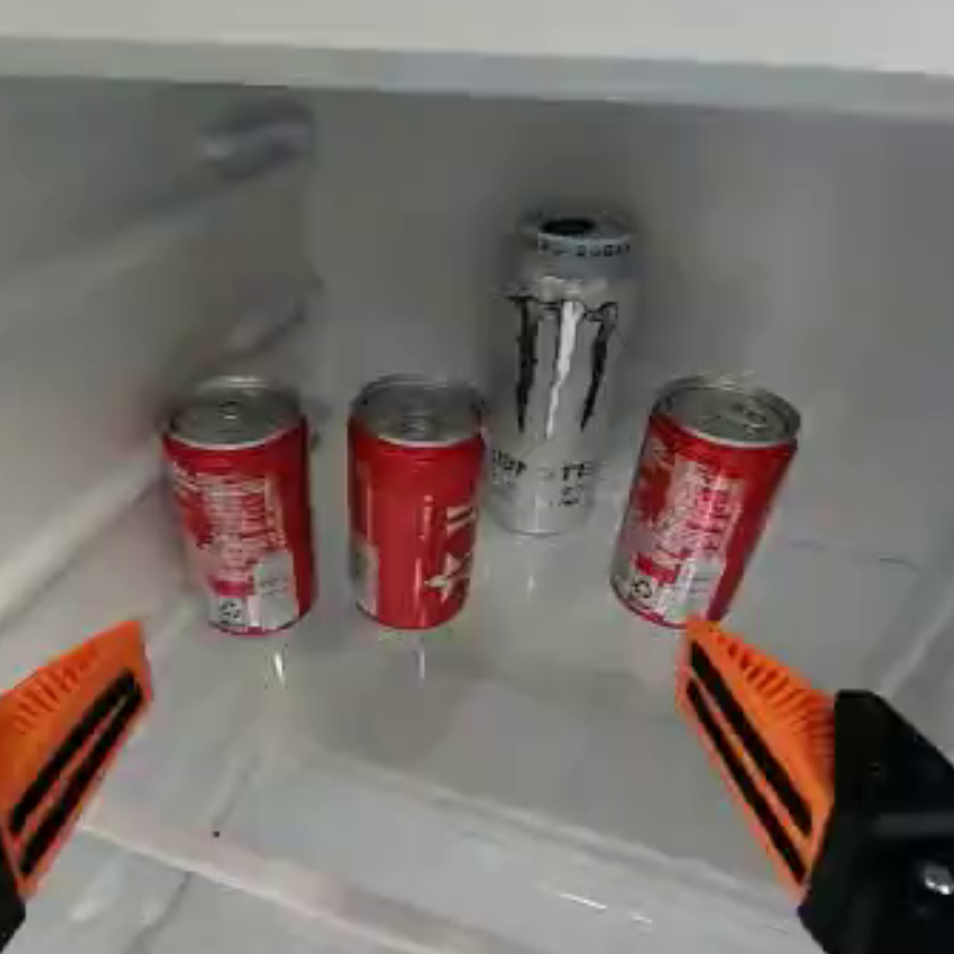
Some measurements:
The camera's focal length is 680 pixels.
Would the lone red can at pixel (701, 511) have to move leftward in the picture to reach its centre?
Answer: yes
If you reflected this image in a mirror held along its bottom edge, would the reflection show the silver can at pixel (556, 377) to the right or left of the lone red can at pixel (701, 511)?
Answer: left
